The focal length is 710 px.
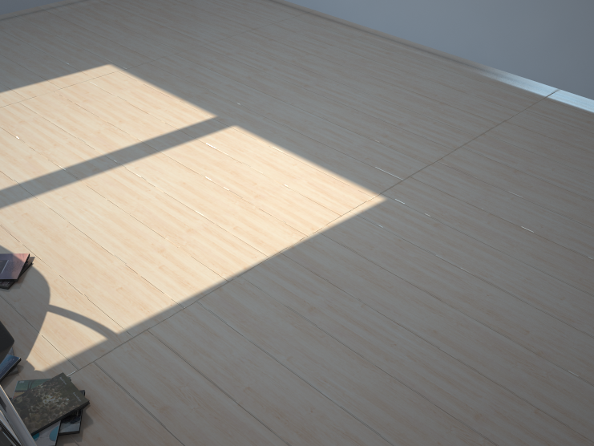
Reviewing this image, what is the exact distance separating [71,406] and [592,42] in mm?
3842

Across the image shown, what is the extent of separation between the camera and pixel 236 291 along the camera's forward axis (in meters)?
3.12

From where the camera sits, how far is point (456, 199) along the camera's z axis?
3749mm

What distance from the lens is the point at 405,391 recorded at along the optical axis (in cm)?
264

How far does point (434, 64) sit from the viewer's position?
5.31 m

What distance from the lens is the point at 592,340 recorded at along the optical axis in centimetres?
285

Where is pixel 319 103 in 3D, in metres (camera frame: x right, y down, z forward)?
(0.15, -0.80, 4.74)

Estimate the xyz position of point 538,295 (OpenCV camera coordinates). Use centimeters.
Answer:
(106, 32, 309)

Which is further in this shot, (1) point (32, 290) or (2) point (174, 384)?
(1) point (32, 290)

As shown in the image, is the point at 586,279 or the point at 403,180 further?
the point at 403,180

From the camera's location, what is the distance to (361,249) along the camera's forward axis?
3.38 meters

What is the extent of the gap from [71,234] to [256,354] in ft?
4.06

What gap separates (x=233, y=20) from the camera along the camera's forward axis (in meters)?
6.10

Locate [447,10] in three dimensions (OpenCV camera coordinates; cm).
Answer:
(112, -158, 525)

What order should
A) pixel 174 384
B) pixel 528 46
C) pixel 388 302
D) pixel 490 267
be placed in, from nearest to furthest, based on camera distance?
pixel 174 384 → pixel 388 302 → pixel 490 267 → pixel 528 46

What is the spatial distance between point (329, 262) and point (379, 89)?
202 cm

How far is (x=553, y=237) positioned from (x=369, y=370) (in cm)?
132

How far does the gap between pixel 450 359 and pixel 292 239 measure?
1030mm

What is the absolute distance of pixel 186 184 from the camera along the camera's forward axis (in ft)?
12.7

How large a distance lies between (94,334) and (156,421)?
0.55 m

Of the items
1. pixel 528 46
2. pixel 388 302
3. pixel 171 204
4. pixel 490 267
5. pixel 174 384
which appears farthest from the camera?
pixel 528 46

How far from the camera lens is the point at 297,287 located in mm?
3141

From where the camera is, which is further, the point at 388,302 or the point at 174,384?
the point at 388,302
